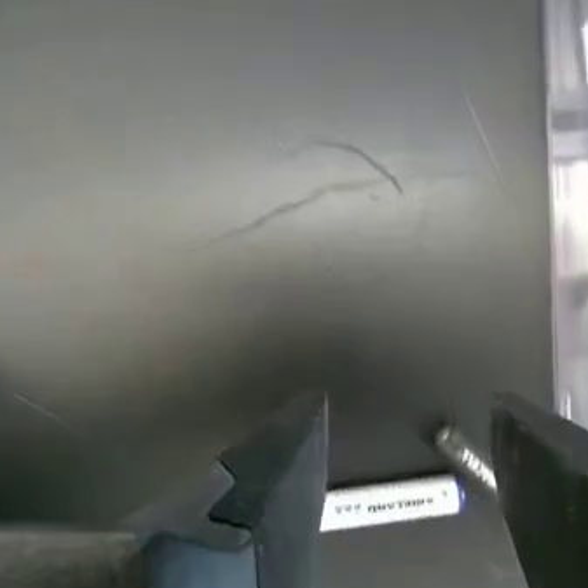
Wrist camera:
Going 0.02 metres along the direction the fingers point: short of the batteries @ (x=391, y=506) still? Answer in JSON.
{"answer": true}

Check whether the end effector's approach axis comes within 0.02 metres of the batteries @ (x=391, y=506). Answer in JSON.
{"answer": false}

